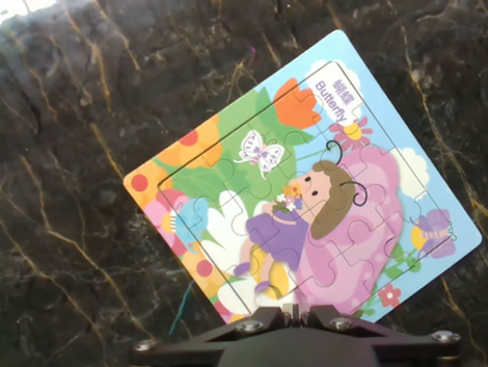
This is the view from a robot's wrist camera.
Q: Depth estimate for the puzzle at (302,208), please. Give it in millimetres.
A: 264 mm
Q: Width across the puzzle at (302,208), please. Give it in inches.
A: 5.8 in
